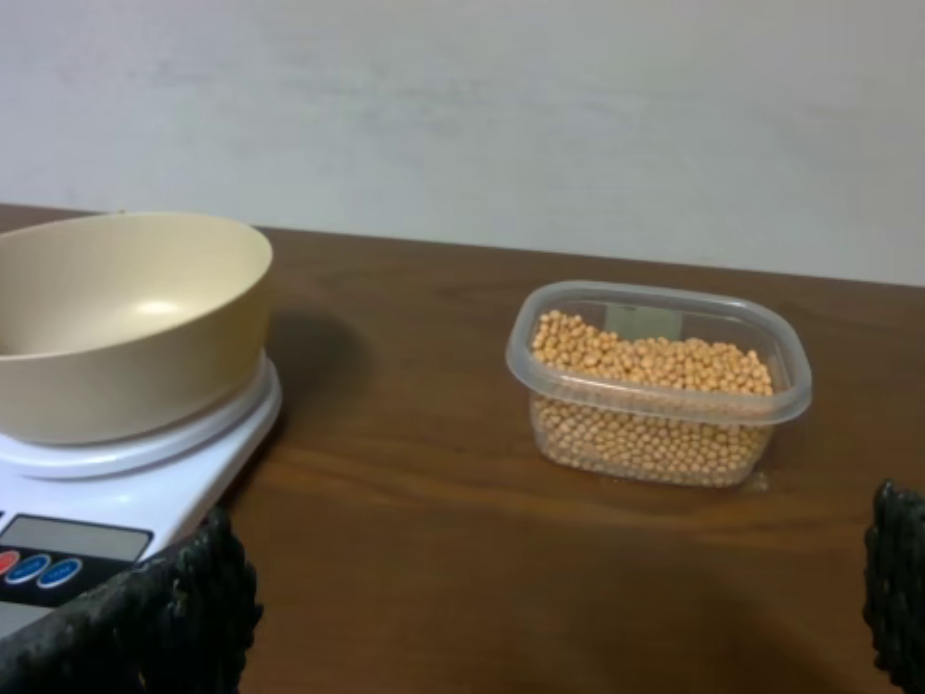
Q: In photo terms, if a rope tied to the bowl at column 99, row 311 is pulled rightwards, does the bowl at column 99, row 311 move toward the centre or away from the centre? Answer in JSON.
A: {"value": "toward the centre"}
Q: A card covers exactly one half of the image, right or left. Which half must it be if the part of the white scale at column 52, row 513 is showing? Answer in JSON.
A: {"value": "right"}
